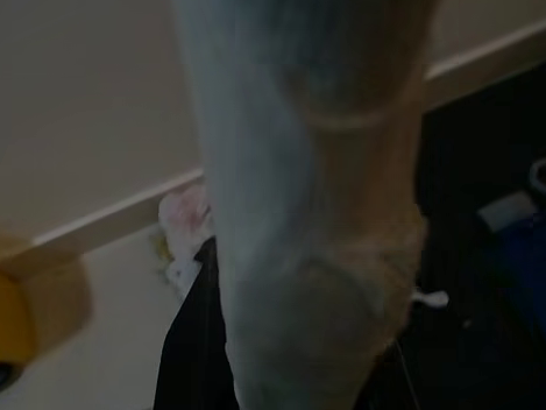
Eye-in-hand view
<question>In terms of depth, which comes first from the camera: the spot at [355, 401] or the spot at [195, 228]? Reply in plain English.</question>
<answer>Looking at the spot at [355, 401] and the spot at [195, 228], the camera sits closer to the spot at [355, 401].</answer>
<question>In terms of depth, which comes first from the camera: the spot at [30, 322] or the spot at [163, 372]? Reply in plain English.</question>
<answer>Looking at the spot at [30, 322] and the spot at [163, 372], the camera sits closer to the spot at [163, 372].</answer>
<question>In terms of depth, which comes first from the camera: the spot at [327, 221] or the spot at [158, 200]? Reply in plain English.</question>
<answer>Looking at the spot at [327, 221] and the spot at [158, 200], the camera sits closer to the spot at [327, 221].</answer>
